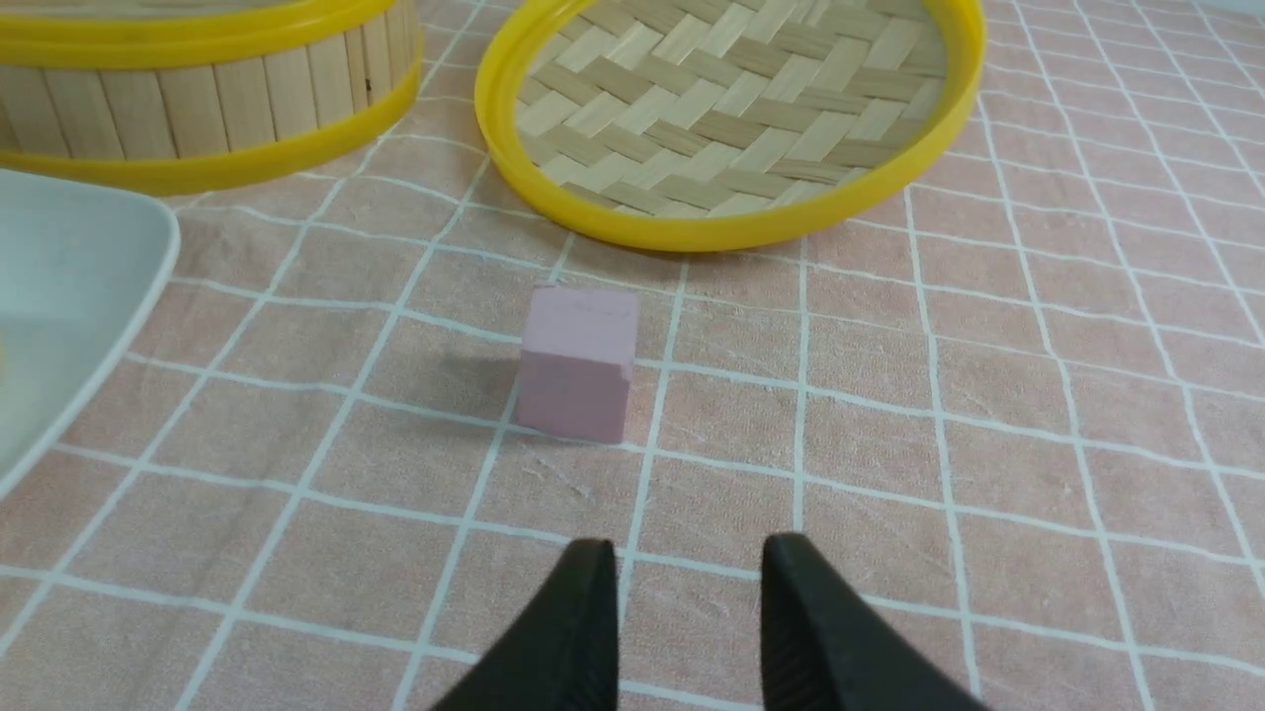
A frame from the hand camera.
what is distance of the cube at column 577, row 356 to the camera Looks like 10.3 in.
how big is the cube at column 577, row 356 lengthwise Roughly 1.9 in.
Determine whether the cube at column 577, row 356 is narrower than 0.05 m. yep
